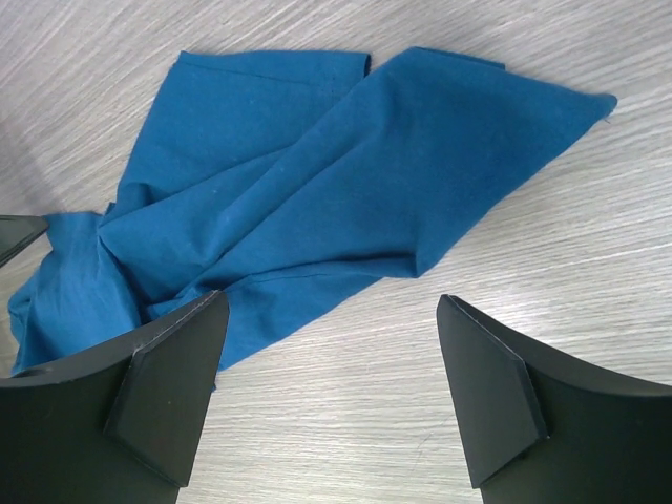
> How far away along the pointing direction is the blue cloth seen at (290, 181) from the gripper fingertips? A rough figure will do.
100 mm
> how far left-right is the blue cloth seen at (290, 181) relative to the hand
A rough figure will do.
25 mm to the left
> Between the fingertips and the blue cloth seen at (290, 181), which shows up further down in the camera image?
the fingertips
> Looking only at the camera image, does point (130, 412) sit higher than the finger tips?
no
